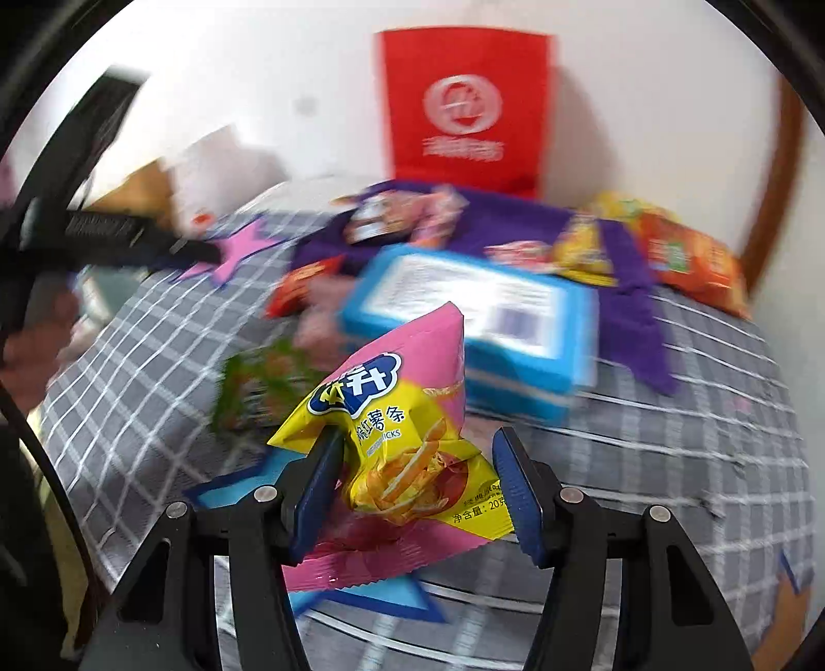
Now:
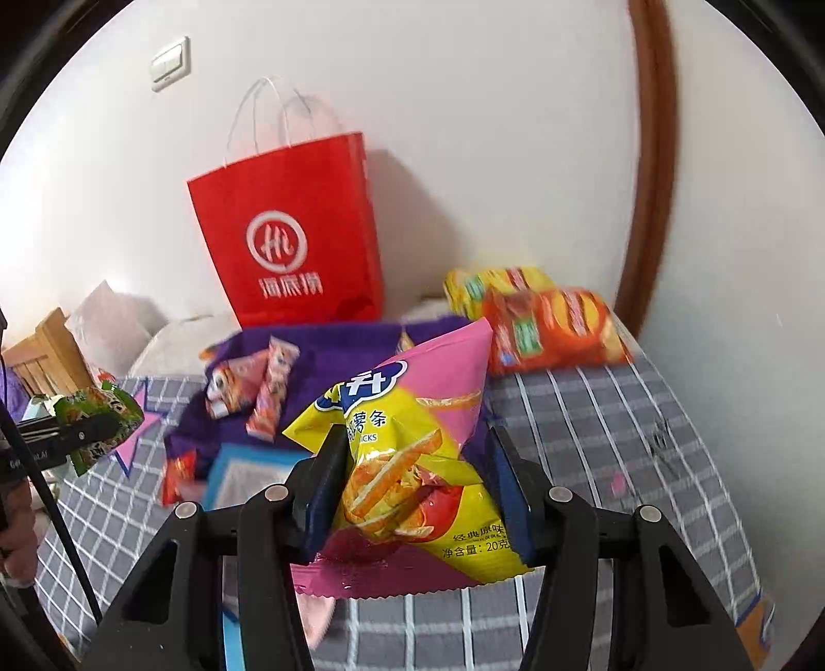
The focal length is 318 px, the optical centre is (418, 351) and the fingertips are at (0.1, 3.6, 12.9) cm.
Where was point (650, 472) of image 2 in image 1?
[760, 408]
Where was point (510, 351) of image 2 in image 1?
[663, 261]
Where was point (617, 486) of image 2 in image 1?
[740, 406]
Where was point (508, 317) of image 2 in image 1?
[665, 235]
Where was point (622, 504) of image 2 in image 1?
[743, 422]
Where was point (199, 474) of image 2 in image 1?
[347, 270]
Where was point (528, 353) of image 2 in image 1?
[677, 269]
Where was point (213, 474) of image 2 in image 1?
[367, 270]
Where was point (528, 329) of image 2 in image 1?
[680, 250]
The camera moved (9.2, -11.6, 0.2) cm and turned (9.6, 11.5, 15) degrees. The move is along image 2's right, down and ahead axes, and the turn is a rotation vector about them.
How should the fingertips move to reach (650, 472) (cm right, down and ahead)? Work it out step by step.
In image 1: (760, 408)
Lens distortion: too large to triangulate
Estimated depth ~ 23.9 cm
Right of the camera ~ 23.3 cm
Down from the camera ~ 12.2 cm
Offset = (right, down, depth) - fingertips = (23.3, 12.2, 23.9) - (0.1, 3.6, 12.9) = (23.2, 8.6, 11.0) cm
If I closed now, would that point be between the fingertips? no
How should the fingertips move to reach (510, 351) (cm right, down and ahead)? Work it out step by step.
In image 1: (663, 261)
Lens distortion: too large to triangulate
Estimated depth ~ 34.9 cm
Right of the camera ~ 10.4 cm
Down from the camera ~ 0.0 cm
Offset = (right, down, depth) - fingertips = (10.4, 0.0, 34.9) - (0.1, 3.6, 12.9) = (10.3, -3.6, 22.0) cm
If I closed now, would that point be between the fingertips? no
